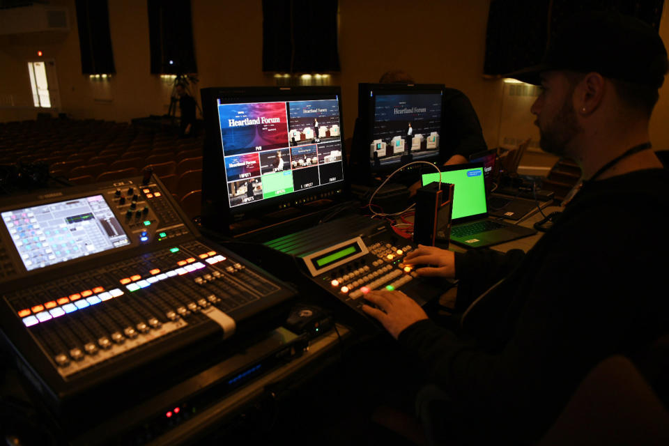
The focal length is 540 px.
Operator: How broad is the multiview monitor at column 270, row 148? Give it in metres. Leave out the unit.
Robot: 0.40
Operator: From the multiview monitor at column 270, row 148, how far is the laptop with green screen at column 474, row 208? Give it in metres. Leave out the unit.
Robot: 0.85
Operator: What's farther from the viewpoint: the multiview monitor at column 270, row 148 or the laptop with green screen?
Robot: laptop with green screen
